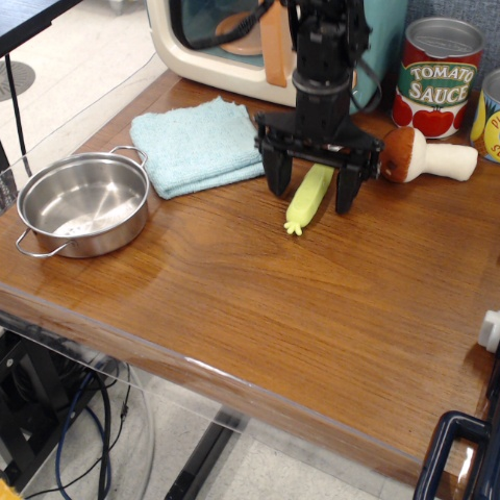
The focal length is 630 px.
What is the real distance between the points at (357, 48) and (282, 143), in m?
0.099
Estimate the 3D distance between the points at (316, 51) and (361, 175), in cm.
10.4
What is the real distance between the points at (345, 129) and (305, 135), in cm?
3.1
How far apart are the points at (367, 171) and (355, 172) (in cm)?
1.2
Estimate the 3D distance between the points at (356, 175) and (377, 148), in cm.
2.5
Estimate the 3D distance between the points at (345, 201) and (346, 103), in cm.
7.4
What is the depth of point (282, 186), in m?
0.517
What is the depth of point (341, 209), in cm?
49.7
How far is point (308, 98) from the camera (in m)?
0.439
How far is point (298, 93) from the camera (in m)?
0.439
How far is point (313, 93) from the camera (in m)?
0.424
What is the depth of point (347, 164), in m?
0.470
